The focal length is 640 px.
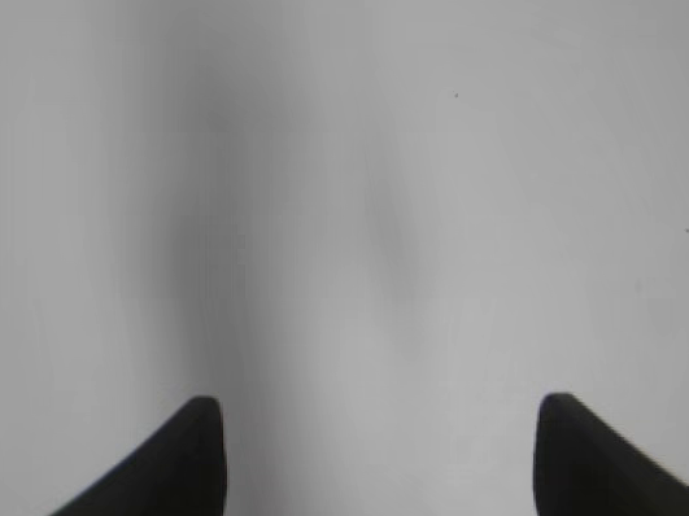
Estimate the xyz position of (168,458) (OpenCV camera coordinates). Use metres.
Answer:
(-0.026, 0.030, 0.096)

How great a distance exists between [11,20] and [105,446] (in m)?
0.250

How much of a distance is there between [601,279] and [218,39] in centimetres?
24.7

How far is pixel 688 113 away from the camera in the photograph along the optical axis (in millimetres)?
329

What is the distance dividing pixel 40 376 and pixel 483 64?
30.3 centimetres

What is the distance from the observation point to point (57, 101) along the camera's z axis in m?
0.371

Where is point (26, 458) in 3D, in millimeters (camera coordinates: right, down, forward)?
(-181, 114, 374)

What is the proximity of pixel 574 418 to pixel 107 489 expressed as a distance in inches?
2.82

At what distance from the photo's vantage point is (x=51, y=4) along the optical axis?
0.371m

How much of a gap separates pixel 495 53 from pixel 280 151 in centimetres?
12.7

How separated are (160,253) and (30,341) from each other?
3.59 inches

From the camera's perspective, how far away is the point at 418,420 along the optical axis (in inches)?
13.70

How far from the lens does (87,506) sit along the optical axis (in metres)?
0.085

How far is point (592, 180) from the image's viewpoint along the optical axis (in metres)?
0.335

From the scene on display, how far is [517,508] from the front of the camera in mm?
342

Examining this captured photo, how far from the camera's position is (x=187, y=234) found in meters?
0.363

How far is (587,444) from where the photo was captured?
95mm

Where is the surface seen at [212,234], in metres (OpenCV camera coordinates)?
(-0.074, -0.014, 0.361)
